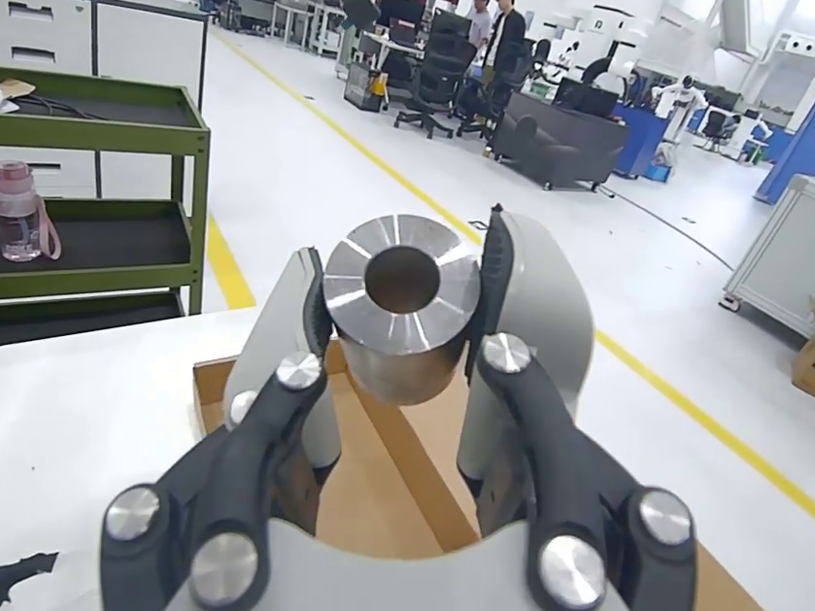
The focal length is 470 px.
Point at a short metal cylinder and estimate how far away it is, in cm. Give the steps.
Pixel: (402, 279)
Endpoints: (323, 285), (467, 328)
Span in pixels = √((467 - 323)² + (328 - 285)²) = 150 px
True span ≈ 3.6 cm
Depth = focal length · true span / span in pixels = 470 · 3.6 / 150 = 11.3 cm
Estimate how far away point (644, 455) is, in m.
1.415
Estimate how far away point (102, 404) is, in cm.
54.0
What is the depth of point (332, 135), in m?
3.486
